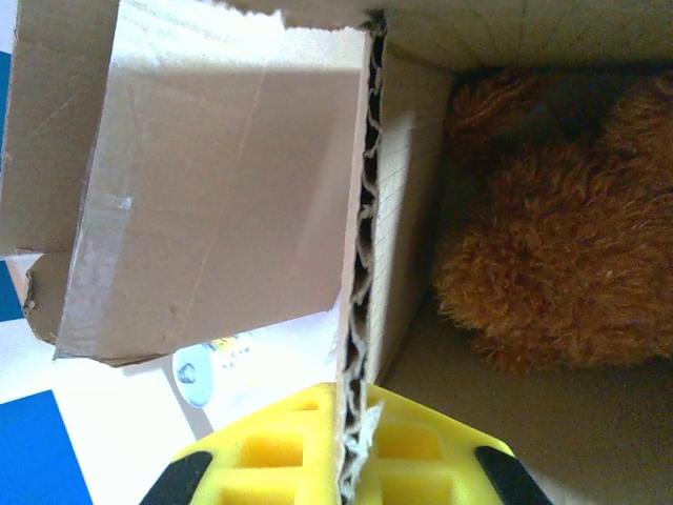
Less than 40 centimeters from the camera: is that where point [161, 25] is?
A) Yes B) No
A)
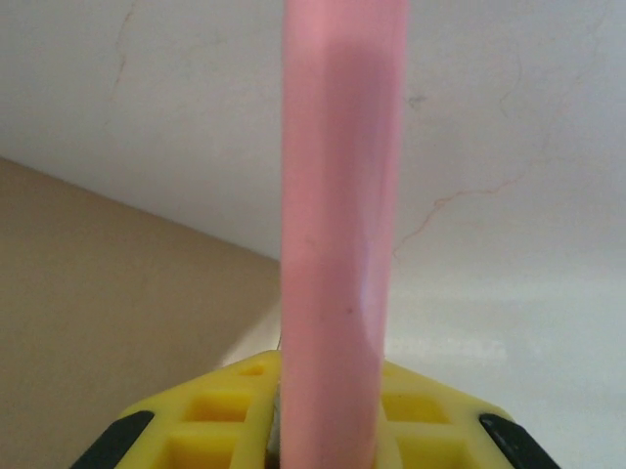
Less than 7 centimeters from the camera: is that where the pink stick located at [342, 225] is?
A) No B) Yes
B)
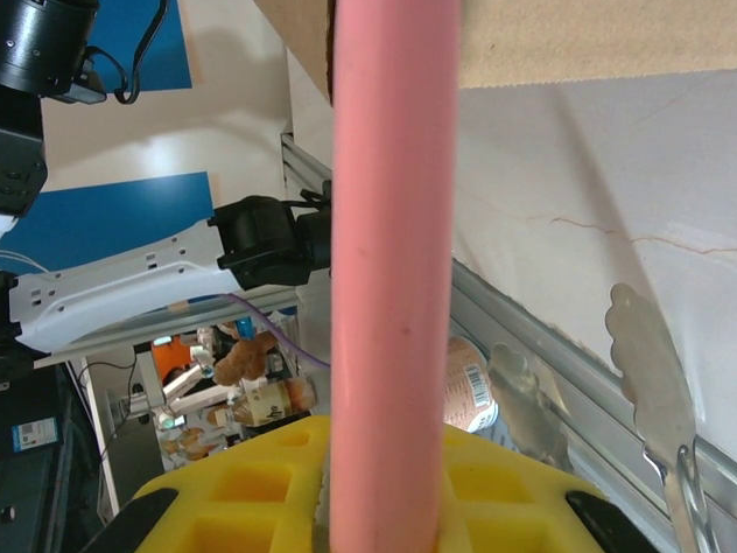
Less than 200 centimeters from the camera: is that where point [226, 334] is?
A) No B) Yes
B)
